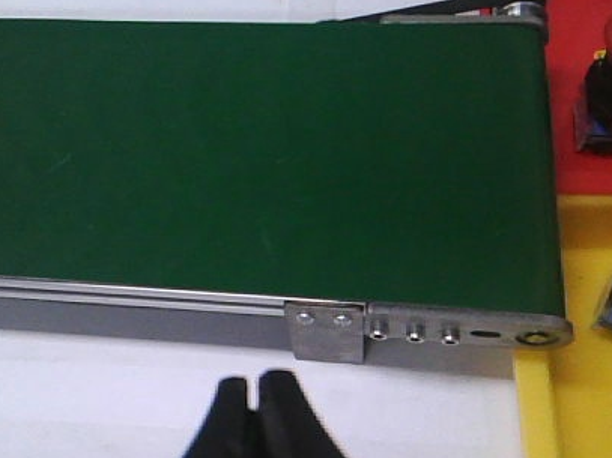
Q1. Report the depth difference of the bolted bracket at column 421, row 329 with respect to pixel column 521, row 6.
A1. about -0.066 m

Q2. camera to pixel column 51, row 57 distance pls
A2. about 0.378 m

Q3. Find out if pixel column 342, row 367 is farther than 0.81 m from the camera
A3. no

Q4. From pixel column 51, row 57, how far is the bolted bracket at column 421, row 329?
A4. about 0.232 m

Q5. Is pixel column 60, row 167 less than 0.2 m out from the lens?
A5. no

